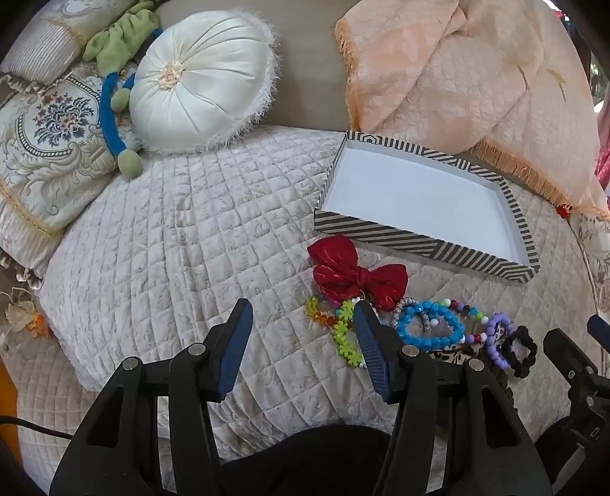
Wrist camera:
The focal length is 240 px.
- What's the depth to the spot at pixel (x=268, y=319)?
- 21.7 centimeters.
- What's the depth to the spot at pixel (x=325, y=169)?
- 37.0 centimeters.
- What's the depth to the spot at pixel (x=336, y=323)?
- 20.7 centimeters.
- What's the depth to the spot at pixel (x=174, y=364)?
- 6.5 centimeters.
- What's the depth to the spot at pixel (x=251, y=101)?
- 38.1 centimeters.
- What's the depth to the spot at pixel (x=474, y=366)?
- 6.0 centimeters.
